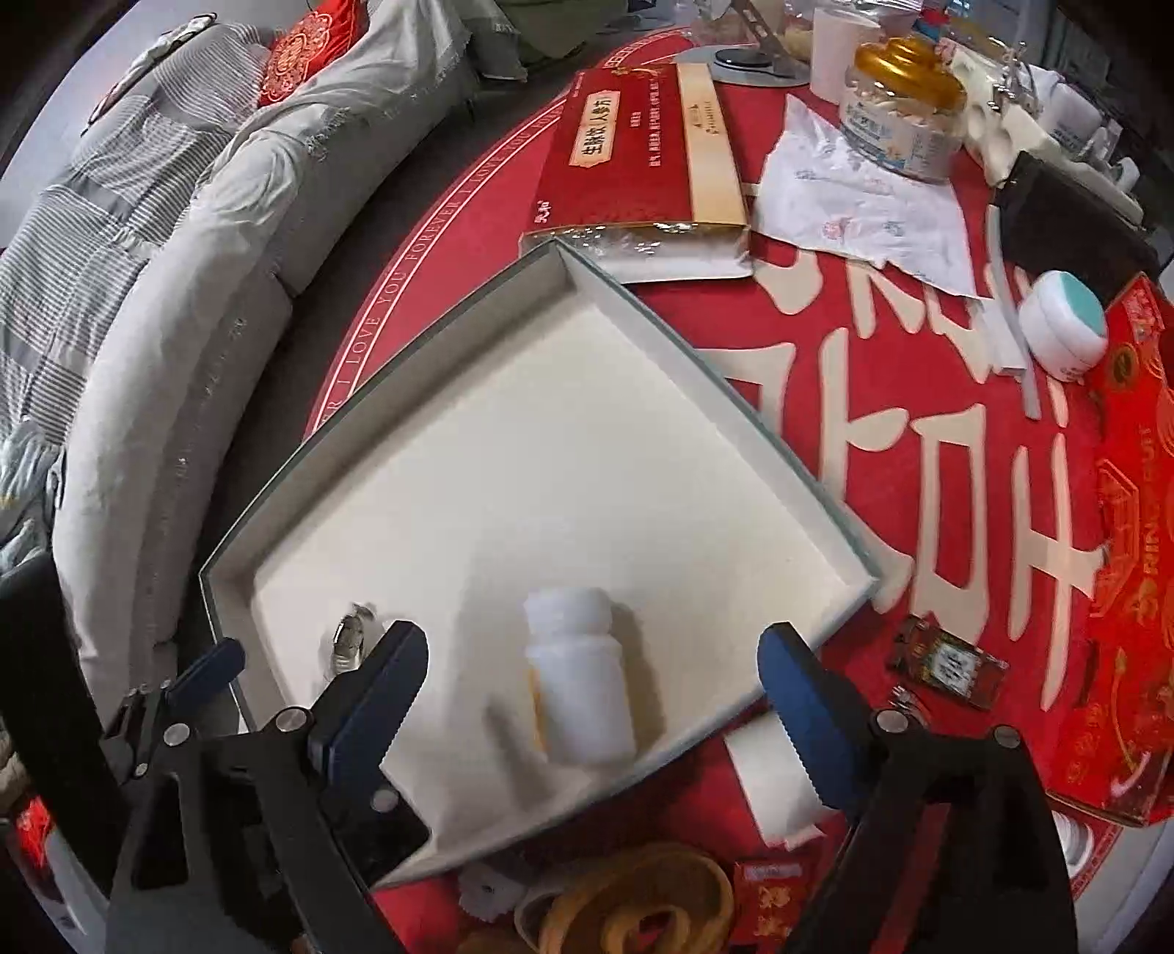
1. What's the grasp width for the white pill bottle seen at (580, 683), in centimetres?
3.2cm.
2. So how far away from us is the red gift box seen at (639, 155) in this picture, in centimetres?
22.5cm.
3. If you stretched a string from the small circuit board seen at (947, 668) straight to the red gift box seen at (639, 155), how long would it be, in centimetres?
32.7cm.
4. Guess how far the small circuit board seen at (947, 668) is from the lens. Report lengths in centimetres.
13.7cm.
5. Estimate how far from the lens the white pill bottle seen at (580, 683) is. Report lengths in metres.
0.142m.
